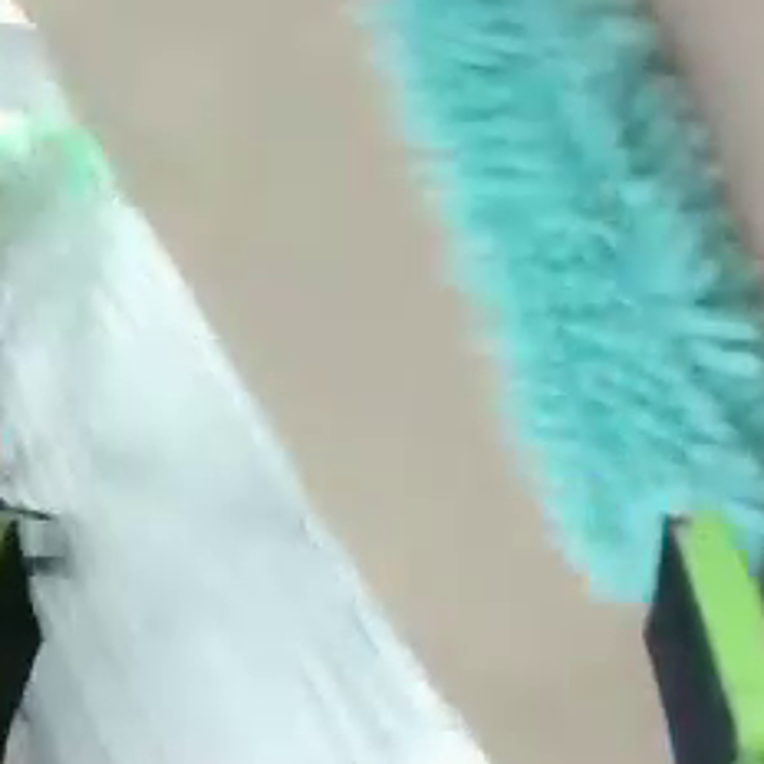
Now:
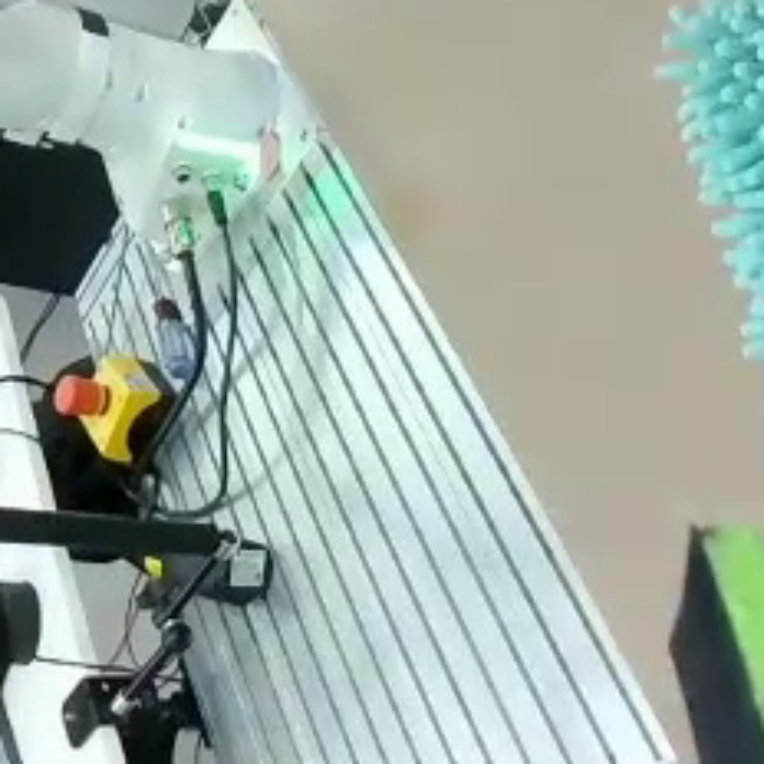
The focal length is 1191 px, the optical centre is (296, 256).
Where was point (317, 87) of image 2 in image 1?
[60, 52]
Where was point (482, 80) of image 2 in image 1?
[211, 39]
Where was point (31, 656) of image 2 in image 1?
out of view
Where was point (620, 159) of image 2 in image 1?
[344, 110]
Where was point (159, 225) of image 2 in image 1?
out of view
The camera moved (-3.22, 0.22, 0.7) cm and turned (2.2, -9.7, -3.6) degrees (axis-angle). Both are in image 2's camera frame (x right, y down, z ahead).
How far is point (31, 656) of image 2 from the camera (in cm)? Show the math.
Match in image 1: out of view, so can't triangulate
Depth by eye ≈ 103.3 cm
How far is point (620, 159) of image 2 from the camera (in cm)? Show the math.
Match in image 1: (344, 110)
Lens distortion: too large to triangulate
Depth by eye ≈ 55.4 cm
